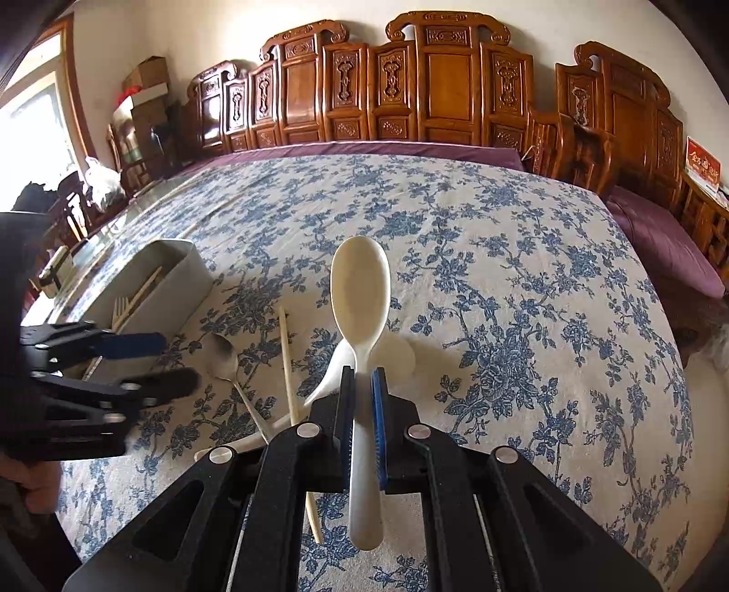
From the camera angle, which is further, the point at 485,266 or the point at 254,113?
the point at 254,113

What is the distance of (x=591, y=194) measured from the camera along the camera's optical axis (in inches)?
15.13

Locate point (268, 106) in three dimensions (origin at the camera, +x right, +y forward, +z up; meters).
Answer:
(-0.500, 1.140, 1.059)

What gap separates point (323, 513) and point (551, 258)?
320mm

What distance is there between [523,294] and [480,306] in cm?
4.9

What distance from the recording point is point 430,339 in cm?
20.9

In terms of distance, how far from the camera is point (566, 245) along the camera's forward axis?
27.5 cm

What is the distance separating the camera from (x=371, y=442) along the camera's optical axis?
99 millimetres

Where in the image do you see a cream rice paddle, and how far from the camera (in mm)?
(359, 291), 145 mm

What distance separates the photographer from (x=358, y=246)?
0.499 feet

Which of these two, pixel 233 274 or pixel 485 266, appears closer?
pixel 485 266

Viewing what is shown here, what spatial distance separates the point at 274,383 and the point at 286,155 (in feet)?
3.728

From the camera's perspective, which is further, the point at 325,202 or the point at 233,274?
the point at 325,202

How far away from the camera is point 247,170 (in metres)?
0.598

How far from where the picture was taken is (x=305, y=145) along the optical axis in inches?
44.56

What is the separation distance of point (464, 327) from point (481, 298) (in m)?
0.039

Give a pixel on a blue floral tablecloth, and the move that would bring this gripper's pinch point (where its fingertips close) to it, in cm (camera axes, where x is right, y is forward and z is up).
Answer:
(501, 272), offset (13.6, 12.3, 7.1)

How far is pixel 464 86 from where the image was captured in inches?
31.50

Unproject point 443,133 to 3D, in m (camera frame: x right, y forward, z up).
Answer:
(0.325, 0.949, 0.709)
